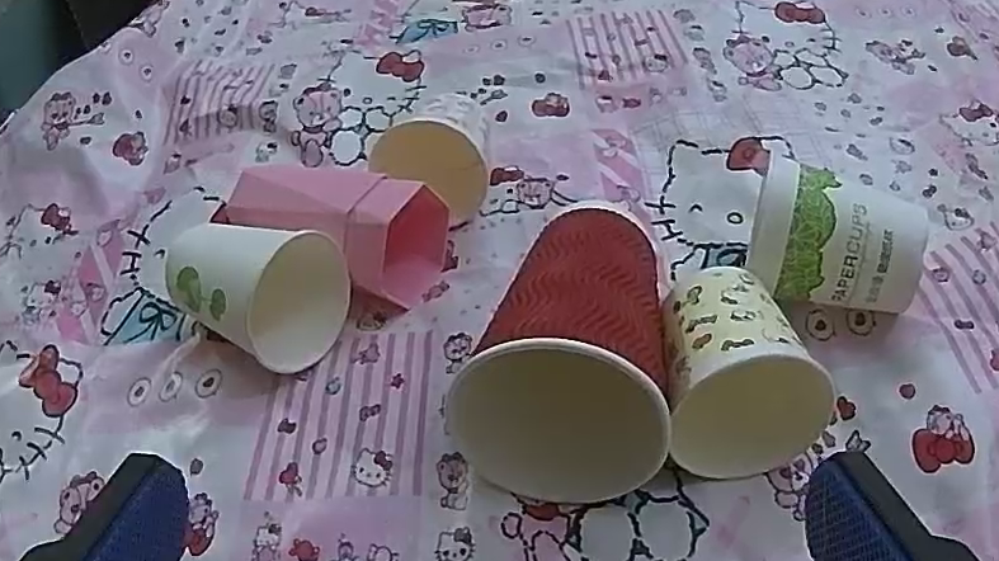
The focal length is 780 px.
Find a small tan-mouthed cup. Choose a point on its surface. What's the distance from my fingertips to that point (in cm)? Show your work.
Where the fingertips would meet: at (502, 456), depth ~ 12.9 cm
Small tan-mouthed cup: at (433, 160), depth ~ 43.2 cm
Forward = object depth - fingertip depth = 43.2 - 12.9 = 30.3 cm
Right of the fingertips ~ -3.6 cm
Down from the fingertips ~ -8.1 cm
Total distance = sqrt(forward**2 + right**2 + down**2) = sqrt(30.3**2 + (-3.6)**2 + (-8.1)**2) = 31.6 cm
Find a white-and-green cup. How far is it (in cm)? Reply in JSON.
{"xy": [839, 243], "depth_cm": 31.9}
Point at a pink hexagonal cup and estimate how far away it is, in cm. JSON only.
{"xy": [357, 224], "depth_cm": 38.6}
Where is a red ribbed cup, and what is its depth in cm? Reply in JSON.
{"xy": [573, 344], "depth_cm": 26.5}
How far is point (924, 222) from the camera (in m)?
0.317
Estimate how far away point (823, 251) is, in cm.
32.1
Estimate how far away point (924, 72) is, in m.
0.497
